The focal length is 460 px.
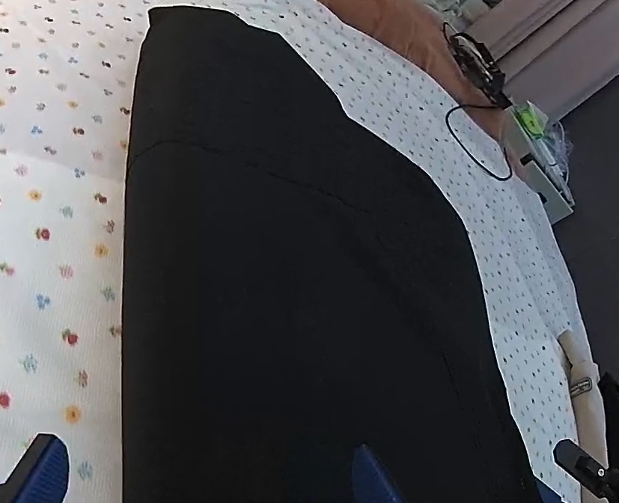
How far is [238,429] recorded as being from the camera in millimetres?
156

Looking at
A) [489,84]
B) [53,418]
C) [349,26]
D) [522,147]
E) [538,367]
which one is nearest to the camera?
[53,418]

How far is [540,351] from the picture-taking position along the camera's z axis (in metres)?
0.545

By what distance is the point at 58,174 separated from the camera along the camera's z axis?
0.724ft

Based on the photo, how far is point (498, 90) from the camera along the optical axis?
0.820 metres

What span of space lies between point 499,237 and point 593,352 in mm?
1178

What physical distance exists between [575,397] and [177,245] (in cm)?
60.9

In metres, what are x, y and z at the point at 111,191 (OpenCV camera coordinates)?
(-0.109, -0.036, 0.240)

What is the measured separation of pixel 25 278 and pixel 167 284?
0.235 ft

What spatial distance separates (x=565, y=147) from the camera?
1673mm

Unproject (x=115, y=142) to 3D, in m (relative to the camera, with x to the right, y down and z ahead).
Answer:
(-0.117, -0.071, 0.262)

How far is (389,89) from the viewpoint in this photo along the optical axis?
2.000 feet

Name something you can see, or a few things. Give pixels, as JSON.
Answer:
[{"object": "folded black garment", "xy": [299, 325]}, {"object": "black cable", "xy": [461, 140]}]

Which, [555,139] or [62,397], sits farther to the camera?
[555,139]

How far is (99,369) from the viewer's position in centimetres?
18.1

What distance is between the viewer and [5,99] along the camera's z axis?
8.79 inches

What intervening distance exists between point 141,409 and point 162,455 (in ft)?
0.062

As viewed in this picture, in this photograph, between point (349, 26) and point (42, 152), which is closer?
point (42, 152)
